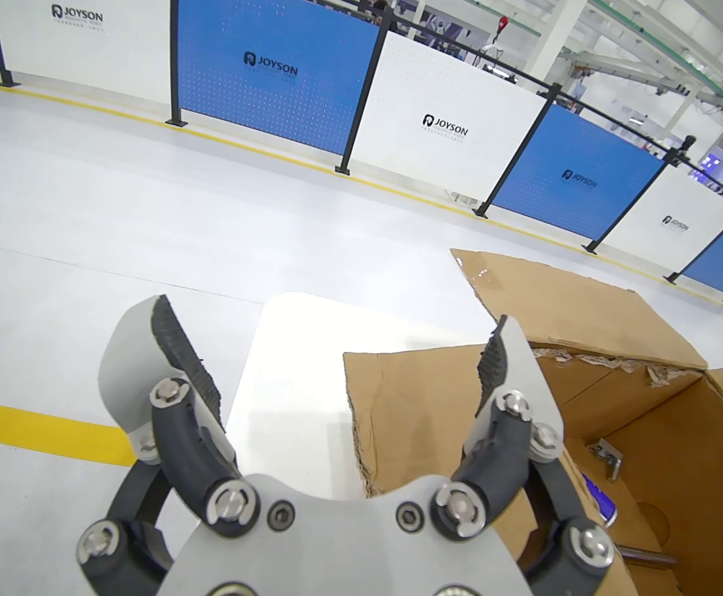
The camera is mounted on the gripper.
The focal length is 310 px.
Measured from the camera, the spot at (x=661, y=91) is 5.1 m away.
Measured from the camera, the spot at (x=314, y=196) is 2.3 m away.
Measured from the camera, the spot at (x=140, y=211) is 1.5 m away.
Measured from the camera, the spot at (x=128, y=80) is 2.2 m away.
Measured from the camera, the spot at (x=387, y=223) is 2.4 m away.
